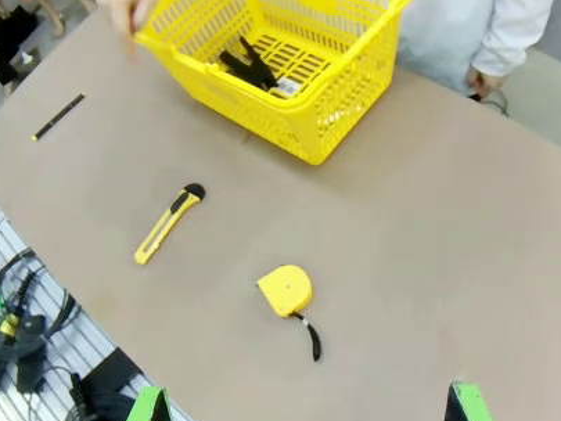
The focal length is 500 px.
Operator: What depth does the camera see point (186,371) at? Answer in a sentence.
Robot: Along the camera's viewing axis, point (186,371) is 62.4 centimetres out.
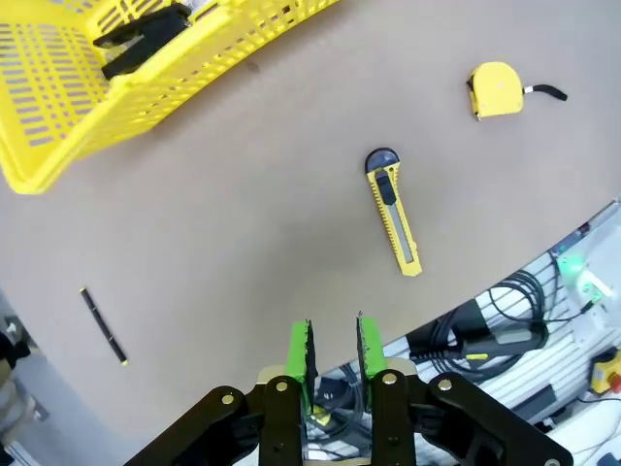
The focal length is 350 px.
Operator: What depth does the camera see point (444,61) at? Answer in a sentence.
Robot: Along the camera's viewing axis, point (444,61) is 32.3 centimetres out.
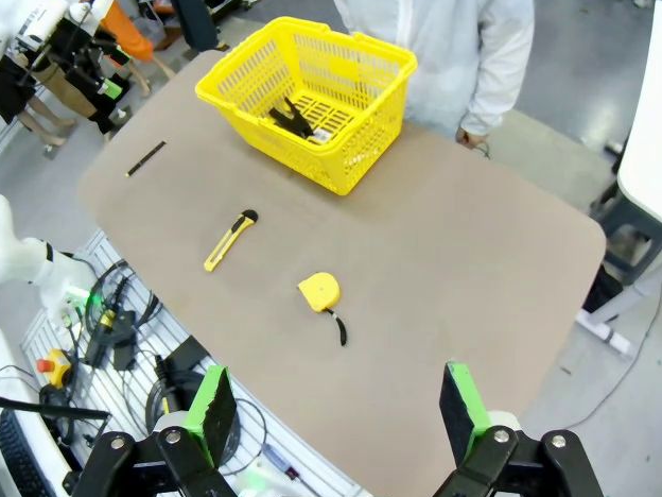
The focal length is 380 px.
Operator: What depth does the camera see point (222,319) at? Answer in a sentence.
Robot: Along the camera's viewing axis, point (222,319) is 66.2 centimetres out.
